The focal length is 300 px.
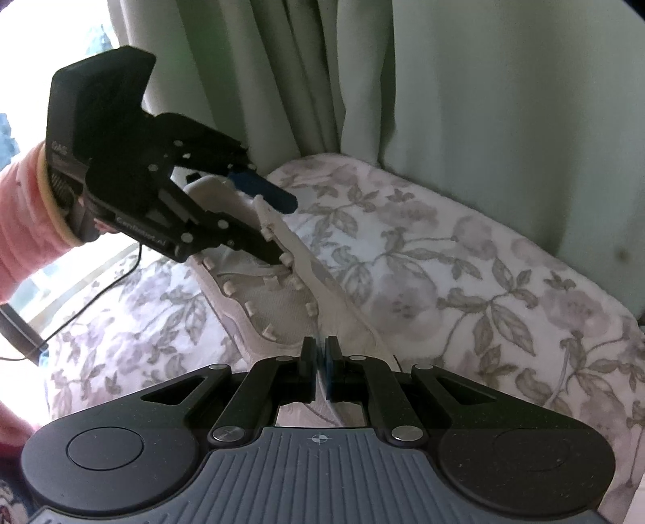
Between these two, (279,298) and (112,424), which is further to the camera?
(279,298)

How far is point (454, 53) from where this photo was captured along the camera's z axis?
0.202 metres

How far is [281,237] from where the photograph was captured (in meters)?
0.194

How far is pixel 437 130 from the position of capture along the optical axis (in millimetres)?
289

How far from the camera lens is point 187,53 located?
29.1cm

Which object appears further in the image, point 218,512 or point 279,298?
point 279,298

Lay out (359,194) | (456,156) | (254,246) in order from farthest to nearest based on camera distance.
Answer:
(359,194) → (456,156) → (254,246)

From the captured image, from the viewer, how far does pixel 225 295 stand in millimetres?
174

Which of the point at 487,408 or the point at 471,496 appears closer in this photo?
the point at 471,496

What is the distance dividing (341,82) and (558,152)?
28.6 centimetres

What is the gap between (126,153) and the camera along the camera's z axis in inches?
5.98

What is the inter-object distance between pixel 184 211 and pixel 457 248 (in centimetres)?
25.4

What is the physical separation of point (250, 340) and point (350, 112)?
0.343m

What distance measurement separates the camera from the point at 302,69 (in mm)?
395

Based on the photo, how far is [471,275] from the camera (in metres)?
0.259

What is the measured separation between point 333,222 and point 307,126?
8.76 inches

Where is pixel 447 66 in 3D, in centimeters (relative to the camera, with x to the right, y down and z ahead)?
(12.2, -19.8, 21.9)

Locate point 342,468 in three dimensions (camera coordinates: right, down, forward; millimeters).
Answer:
(4, 34, 44)

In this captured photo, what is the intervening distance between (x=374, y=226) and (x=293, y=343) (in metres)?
0.204

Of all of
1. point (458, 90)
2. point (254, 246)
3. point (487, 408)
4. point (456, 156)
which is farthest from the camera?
point (456, 156)

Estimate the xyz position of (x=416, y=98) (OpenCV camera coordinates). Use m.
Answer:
(0.106, -0.194, 0.281)

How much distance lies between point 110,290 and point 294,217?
27.1cm

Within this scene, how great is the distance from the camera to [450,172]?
0.316 meters
